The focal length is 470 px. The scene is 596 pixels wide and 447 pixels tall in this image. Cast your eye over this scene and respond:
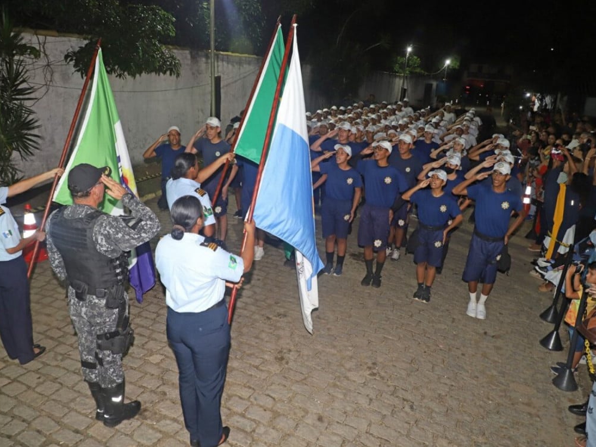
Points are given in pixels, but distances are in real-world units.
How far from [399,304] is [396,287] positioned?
62 centimetres

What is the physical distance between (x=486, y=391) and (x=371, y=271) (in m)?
2.84

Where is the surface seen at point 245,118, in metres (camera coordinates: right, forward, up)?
(-0.56, 4.95, 1.11)

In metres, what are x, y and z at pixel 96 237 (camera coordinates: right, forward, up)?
(-1.59, 3.70, -0.11)

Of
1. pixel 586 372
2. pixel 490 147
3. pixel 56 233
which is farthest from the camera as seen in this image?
pixel 490 147

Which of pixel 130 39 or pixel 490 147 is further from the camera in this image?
pixel 130 39

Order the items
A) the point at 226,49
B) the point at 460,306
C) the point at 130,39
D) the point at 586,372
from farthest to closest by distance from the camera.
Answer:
the point at 226,49
the point at 130,39
the point at 460,306
the point at 586,372

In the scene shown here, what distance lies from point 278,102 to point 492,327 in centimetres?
446

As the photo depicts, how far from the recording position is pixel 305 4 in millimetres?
23237

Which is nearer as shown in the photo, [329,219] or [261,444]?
[261,444]

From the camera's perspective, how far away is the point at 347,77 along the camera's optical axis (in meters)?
28.7

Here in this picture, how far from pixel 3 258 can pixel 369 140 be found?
7.74 metres

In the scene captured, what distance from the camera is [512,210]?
6.35 m

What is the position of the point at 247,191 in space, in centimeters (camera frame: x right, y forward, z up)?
(-89, 819, 57)

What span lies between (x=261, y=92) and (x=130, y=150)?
10989 millimetres

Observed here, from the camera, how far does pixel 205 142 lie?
8.04 meters

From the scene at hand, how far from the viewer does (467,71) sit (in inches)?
2339

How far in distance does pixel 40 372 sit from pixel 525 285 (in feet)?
24.2

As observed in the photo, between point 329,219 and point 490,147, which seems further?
point 490,147

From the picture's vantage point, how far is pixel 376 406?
481cm

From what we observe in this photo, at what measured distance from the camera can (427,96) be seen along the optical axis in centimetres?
5006

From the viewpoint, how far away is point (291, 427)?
4433 mm

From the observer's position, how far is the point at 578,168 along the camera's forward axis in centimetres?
827
